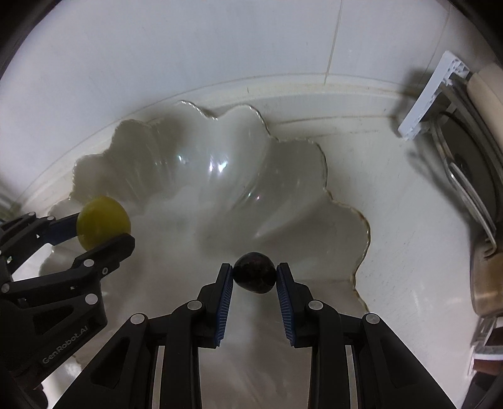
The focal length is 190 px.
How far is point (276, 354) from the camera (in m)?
0.135
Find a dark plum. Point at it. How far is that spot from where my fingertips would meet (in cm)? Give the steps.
Where the fingertips would meet: at (256, 269), depth ≈ 12.9 cm
Dark plum: at (254, 272), depth ≈ 11.2 cm
Forward = object depth - fingertip depth = 11.2 - 12.9 = -1.7 cm
Right of the fingertips ≈ -0.1 cm
Down from the fingertips ≈ -0.3 cm
Distance = sqrt(forward^2 + right^2 + down^2) = sqrt((-1.7)^2 + (-0.1)^2 + (-0.3)^2) = 1.7 cm
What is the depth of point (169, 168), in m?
0.170
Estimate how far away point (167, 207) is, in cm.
17.7
